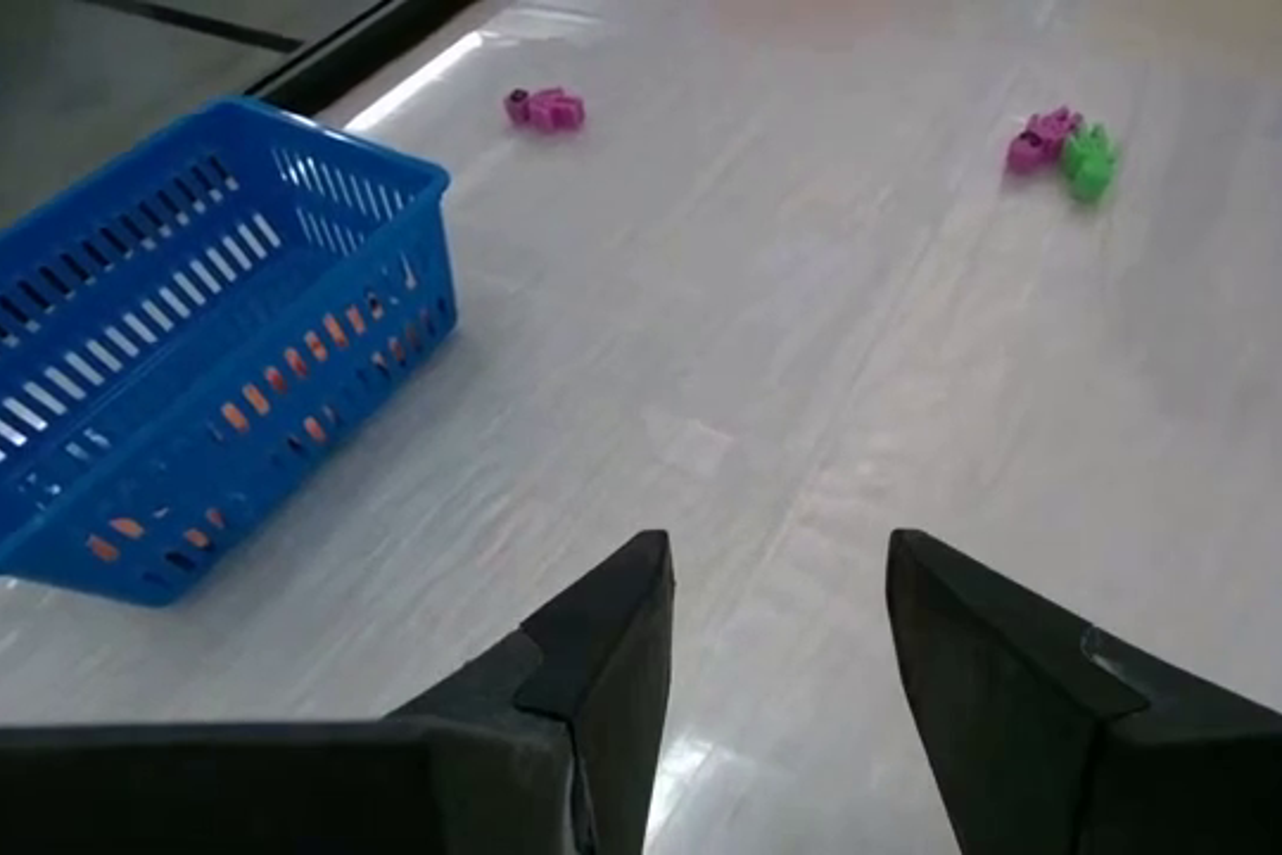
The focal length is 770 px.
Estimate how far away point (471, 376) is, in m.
0.246
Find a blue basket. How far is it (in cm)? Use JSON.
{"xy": [202, 312], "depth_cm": 25.7}
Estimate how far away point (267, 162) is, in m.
0.252
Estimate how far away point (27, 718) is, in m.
0.189
